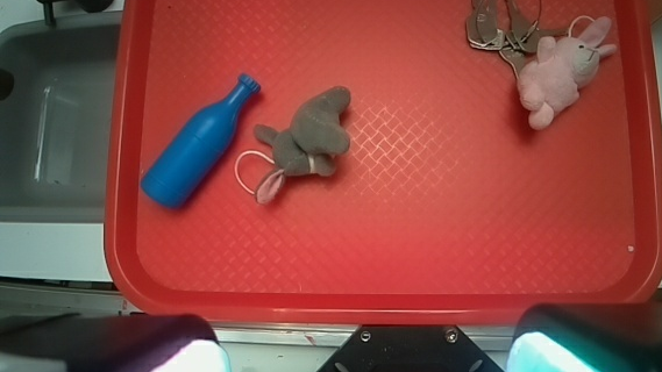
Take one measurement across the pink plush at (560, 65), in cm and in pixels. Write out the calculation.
Real size ~ 4.5 cm
Edge pixels: (537, 47), (586, 85)
Size in pixels = sqrt((586 - 537)**2 + (85 - 47)**2) = 62 px
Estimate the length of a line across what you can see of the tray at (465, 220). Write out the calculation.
Real size ~ 42.6 cm
Edge pixels: (112, 126), (660, 126)
Size in pixels = 660 - 112 = 548 px
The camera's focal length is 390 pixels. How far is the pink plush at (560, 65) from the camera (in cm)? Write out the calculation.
Depth = focal length * real size / size in pixels = 390 * 4.5 / 62 = 28.3 cm
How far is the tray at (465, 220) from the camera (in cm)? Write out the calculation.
Depth = focal length * real size / size in pixels = 390 * 42.6 / 548 = 30.3 cm
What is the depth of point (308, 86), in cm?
30.4
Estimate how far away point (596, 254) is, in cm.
28.5
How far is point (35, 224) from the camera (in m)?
0.307
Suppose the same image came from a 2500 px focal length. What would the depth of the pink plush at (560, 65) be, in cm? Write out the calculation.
Depth = focal length * real size / size in pixels = 2500 * 4.5 / 62 = 181.5 cm
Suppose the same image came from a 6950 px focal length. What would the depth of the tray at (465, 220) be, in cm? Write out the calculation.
Depth = focal length * real size / size in pixels = 6950 * 42.6 / 548 = 540.3 cm
